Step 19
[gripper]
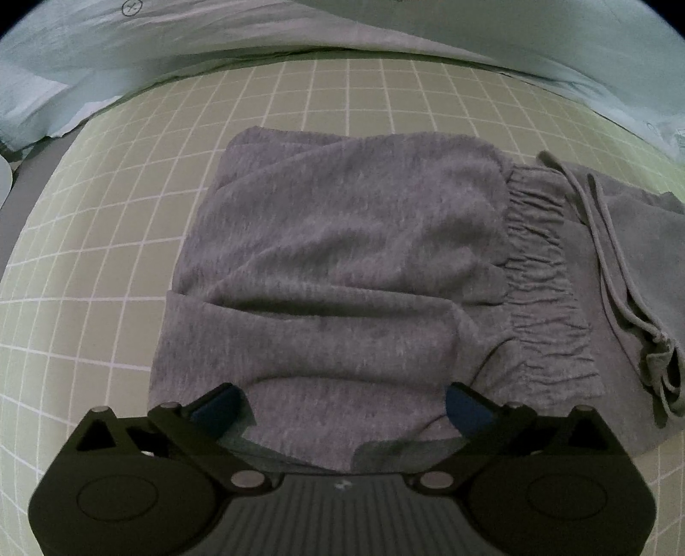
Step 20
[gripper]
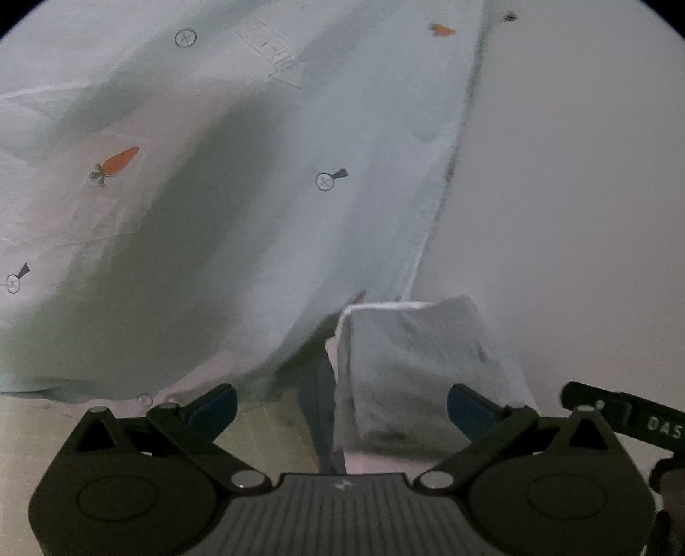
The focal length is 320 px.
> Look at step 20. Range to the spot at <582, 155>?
about 33.1 centimetres
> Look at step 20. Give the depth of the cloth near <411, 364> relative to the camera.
about 36.2 centimetres
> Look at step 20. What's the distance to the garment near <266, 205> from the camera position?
about 42.3 centimetres
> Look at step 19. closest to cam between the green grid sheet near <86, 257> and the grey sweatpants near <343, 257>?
the grey sweatpants
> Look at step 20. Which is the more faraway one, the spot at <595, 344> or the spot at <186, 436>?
the spot at <595, 344>
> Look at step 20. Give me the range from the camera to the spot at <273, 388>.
about 56.3 centimetres
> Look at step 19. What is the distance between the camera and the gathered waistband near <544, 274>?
about 14.7 centimetres
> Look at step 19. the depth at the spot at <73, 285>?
about 18.7 centimetres
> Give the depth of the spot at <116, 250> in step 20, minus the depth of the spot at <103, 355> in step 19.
16.9 centimetres
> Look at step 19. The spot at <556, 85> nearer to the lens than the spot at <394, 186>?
no
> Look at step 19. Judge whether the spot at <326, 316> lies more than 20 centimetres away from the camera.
no
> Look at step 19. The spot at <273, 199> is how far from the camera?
about 17.5 centimetres
